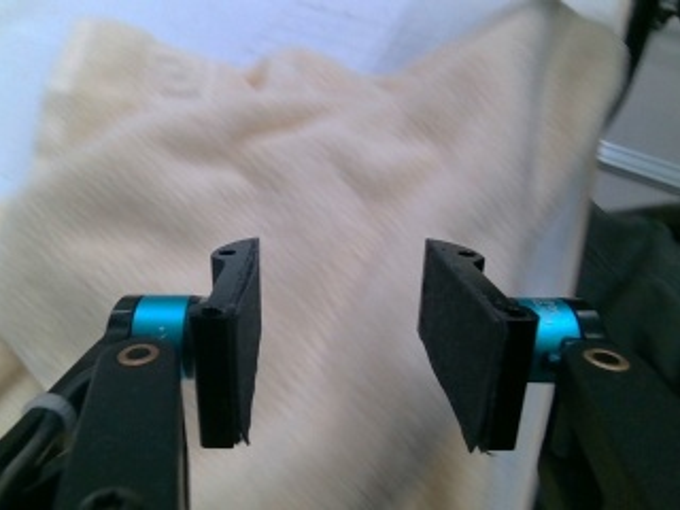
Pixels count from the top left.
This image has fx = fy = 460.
- Find the depth of the surface at <107, 60>. Measure in inches. Answer in a sentence.
- The camera is 11.1 in from the surface at <107, 60>.
- How far does the surface at <394, 69> lie from the point of view of this shot? Measure in inches. Answer in a sentence.
- The depth is 13.2 in.
- Check whether the distance from the camera to the surface at <668, 139> is below 110 in.
- Yes.
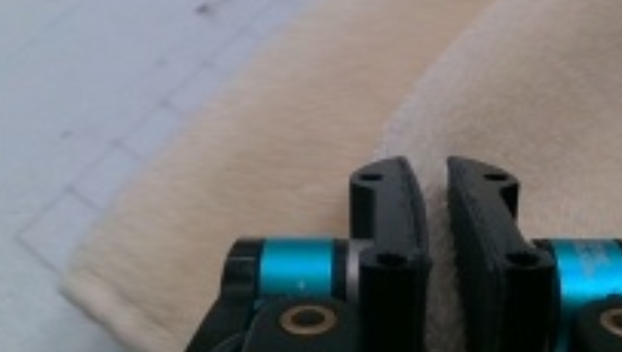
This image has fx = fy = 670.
- Find the depth of the surface at <121, 62>. Measure in inches. Answer in a sentence.
- The camera is 8.9 in from the surface at <121, 62>.
- How far does the surface at <38, 200> lie from the point of view of this shot? Measure in inches. Answer in a sentence.
- The depth is 7.8 in.
- Check whether the distance from the camera to the surface at <298, 191> is below 3 in.
- No.
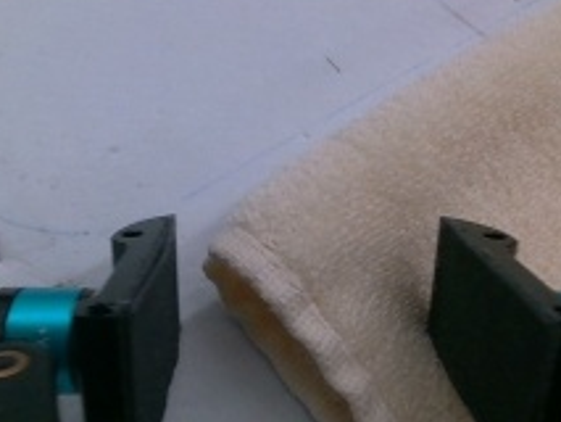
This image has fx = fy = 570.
- Find the depth of the surface at <554, 6>. Measure in inches. Answer in a sentence.
- The camera is 6.4 in from the surface at <554, 6>.
- How far does the surface at <459, 262> lie from the point of view of this shot? Measure in inches. Answer in a sentence.
- The depth is 3.5 in.
- Check whether the distance from the camera to the surface at <438, 104> is below 2.1 in.
- No.
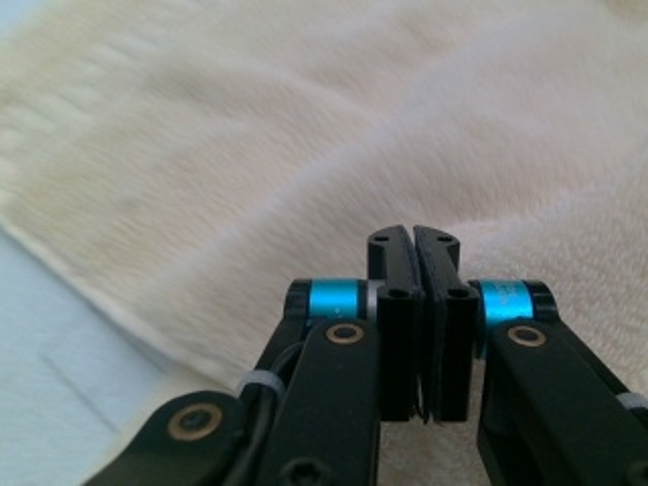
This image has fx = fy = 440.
- Find the depth of the surface at <594, 126>. Measure in inches. Answer in a sentence.
- The camera is 6.8 in from the surface at <594, 126>.
- How far does the surface at <156, 256> lie from the point of view of this shot? Measure in inches. Answer in a sentence.
- The depth is 6.5 in.
- Check whether the distance from the camera to the surface at <322, 213> is below 20 in.
- Yes.
